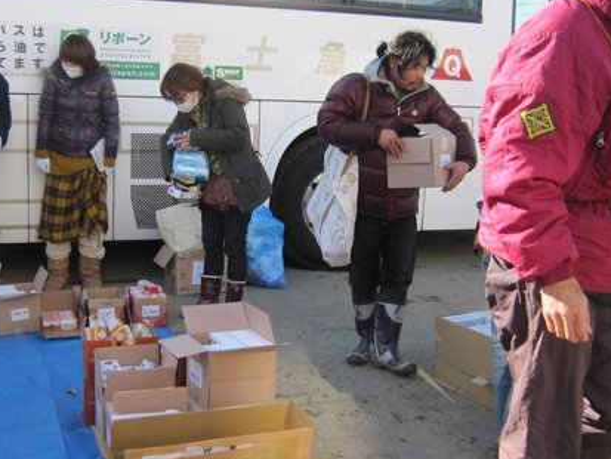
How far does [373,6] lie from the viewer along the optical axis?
268 inches

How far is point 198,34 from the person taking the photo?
6288 millimetres

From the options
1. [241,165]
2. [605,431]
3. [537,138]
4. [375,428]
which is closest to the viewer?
[537,138]

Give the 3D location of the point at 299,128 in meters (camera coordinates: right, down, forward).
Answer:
(-0.05, -0.84, 6.76)

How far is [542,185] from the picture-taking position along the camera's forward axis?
7.06 ft

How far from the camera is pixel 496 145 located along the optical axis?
7.44 feet

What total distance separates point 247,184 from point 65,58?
1.65 metres

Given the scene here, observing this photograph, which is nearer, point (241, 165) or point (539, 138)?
point (539, 138)

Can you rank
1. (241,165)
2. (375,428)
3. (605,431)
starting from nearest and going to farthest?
(605,431) → (375,428) → (241,165)

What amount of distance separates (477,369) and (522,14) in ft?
13.4

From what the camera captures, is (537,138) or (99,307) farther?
(99,307)

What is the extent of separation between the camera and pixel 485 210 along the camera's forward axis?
2.43 m

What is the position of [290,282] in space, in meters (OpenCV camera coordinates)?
(-0.13, 0.44, 6.80)

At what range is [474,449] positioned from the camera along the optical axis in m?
3.85

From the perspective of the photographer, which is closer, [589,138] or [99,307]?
[589,138]

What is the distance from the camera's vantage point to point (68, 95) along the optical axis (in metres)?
5.65

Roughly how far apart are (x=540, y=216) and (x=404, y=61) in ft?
7.69

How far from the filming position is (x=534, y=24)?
7.58 ft

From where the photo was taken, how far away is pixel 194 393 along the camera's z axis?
11.6 ft

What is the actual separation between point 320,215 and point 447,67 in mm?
3038

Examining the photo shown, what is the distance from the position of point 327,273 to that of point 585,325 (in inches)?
196

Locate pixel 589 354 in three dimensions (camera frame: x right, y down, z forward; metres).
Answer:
(0.84, 0.37, 2.44)

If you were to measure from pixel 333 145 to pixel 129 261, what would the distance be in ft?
11.2
